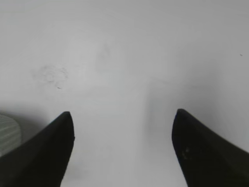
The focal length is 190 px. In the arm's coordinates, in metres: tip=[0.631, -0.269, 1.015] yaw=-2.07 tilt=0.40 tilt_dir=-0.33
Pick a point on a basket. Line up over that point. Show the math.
Basket: pixel (8, 132)
Where the gripper would land: (130, 96)
Offset right in the image ≈ -0.211 m
Offset up in the image ≈ -0.063 m
Image right, in the arm's axes = (cos(yaw), sin(yaw)) = (cos(-2.07), sin(-2.07)) = (-0.479, -0.878)
Image up, in the arm's axes = (-sin(yaw), cos(yaw)) = (0.878, -0.479)
Move = offset right · image right + offset up · image up = -0.211 · (-0.479, -0.878) + (-0.063) · (0.878, -0.479) = (0.046, 0.215) m
Target = tip + move = (0.631, -0.269) + (0.046, 0.215) = (0.677, -0.054) m
Distance to move = √(0.046² + 0.215²) = 0.220 m
Lined up before the move (within 0.02 m)? 0.220 ≥ 0.02, so no
